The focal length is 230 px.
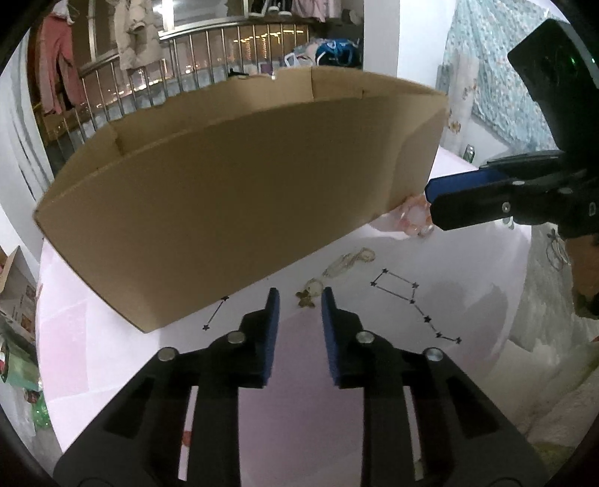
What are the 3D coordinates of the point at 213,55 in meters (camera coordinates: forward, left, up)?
(1.499, 0.809, 1.688)

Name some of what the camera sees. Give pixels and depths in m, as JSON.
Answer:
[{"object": "small gold charm", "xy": [305, 294], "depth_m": 0.153}]

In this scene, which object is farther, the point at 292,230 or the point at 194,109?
the point at 194,109

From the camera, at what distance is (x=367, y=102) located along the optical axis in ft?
0.349

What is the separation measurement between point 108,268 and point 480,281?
256 millimetres

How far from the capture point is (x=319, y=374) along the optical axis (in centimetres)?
11.5

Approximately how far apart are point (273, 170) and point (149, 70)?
2270 millimetres

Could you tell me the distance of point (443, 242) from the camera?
0.180 metres

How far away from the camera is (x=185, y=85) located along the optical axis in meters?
1.577

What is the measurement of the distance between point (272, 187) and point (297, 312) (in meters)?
0.080

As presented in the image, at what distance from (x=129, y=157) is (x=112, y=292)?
78 mm

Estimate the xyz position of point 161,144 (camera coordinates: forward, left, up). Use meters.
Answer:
(0.069, 0.052, 0.035)

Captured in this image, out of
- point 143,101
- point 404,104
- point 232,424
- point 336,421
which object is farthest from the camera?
point 143,101

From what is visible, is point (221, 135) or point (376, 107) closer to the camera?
point (221, 135)

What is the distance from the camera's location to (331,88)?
27.2cm

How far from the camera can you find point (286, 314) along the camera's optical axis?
14.2 cm

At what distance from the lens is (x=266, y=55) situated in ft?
5.707

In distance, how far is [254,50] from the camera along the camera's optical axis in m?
1.642
